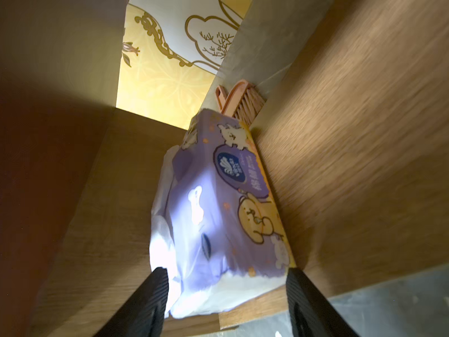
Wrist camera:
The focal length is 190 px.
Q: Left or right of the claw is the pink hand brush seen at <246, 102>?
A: I'd say right.
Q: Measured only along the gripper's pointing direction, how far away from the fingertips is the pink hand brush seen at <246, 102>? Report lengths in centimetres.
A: Around 18.6 centimetres to go.
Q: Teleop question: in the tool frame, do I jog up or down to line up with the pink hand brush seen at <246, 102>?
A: Move up.
